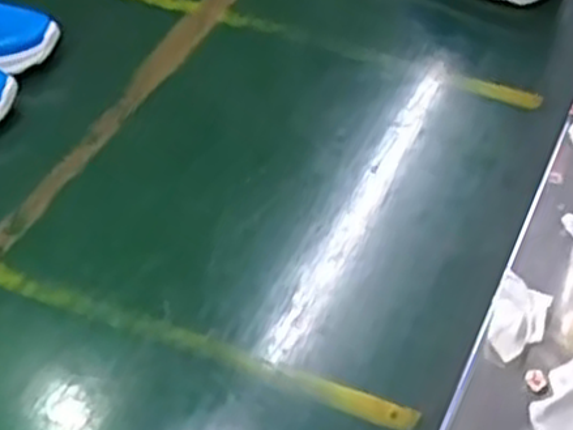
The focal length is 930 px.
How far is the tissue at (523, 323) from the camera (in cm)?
65.5
